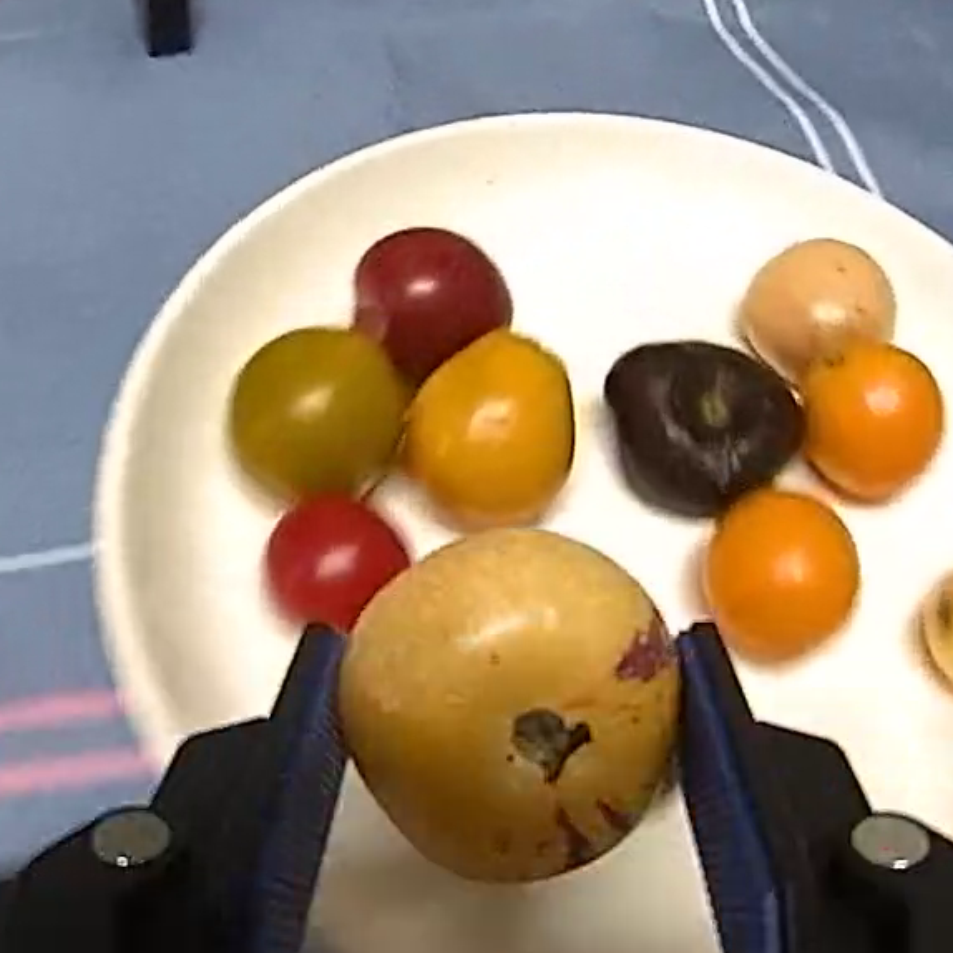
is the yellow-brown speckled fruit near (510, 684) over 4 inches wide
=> no
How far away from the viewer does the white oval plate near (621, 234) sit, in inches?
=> roughly 11.5 inches
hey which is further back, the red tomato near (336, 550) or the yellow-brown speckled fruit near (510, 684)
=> the red tomato
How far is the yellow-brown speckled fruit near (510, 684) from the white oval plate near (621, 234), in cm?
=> roughly 20.2 centimetres
